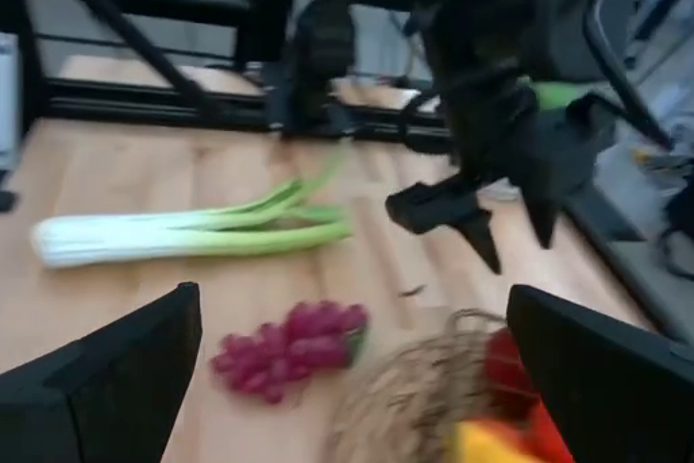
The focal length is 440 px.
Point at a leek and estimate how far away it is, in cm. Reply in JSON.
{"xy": [191, 230], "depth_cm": 43.3}
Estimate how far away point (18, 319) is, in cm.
36.3
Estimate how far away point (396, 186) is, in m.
0.607
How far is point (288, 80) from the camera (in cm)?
68.4
